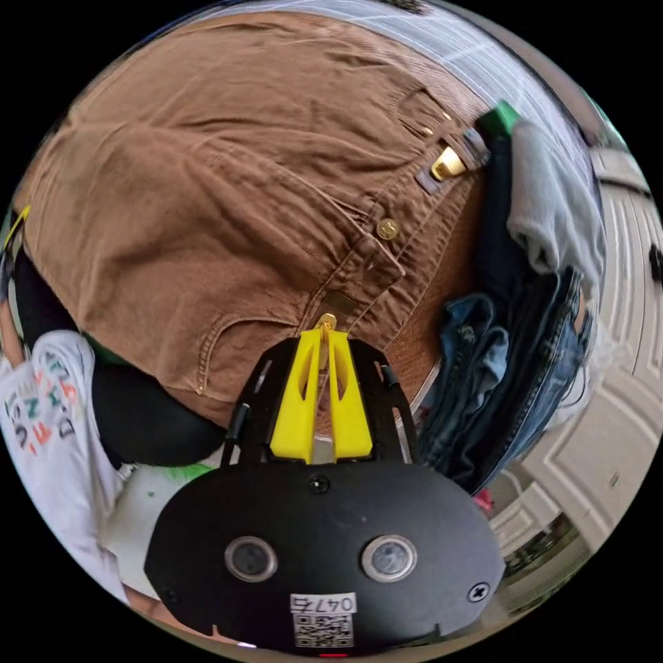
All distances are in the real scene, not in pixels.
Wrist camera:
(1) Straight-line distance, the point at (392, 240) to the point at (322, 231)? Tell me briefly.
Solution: Looks like 10.0 cm.
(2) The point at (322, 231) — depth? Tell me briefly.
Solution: Around 20.3 cm.
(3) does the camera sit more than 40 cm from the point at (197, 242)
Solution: no
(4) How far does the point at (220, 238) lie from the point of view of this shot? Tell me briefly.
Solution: Roughly 18.6 cm.
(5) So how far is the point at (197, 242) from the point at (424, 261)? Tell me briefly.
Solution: Roughly 30.0 cm in a straight line.
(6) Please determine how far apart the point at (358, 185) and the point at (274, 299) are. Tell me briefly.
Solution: approx 18.4 cm
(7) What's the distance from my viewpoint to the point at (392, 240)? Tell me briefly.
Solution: Close to 24.1 cm.
